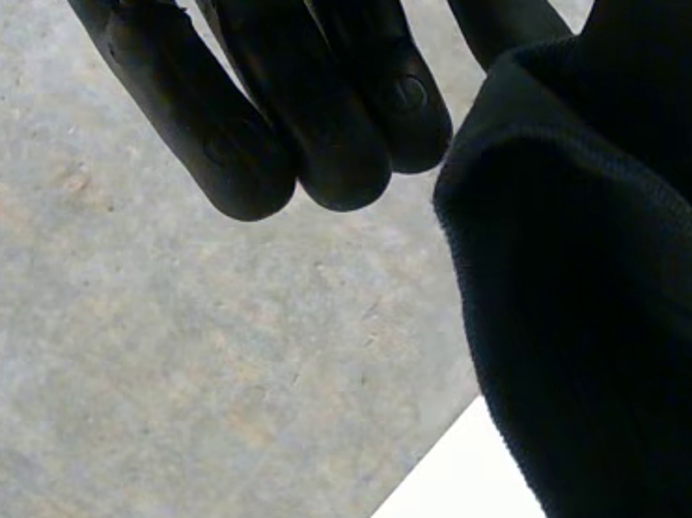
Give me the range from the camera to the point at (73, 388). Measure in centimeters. 65.5 cm
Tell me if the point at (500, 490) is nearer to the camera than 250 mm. no
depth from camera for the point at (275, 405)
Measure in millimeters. 693 mm
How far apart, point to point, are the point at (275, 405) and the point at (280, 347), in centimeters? 5.4 cm
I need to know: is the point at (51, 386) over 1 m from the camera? no
